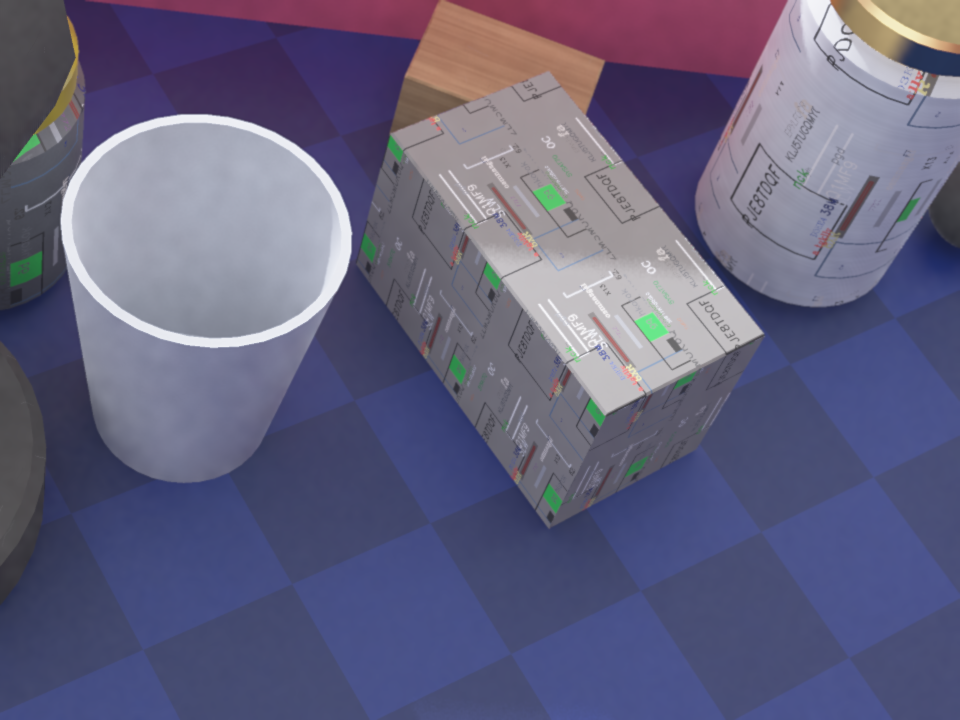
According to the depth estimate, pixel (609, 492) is 64.9 centimetres from the camera.
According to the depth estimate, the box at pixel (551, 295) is 60.0 centimetres from the camera.
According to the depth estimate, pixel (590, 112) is 75.0 centimetres from the camera.
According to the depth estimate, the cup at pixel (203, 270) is 62.5 centimetres from the camera.
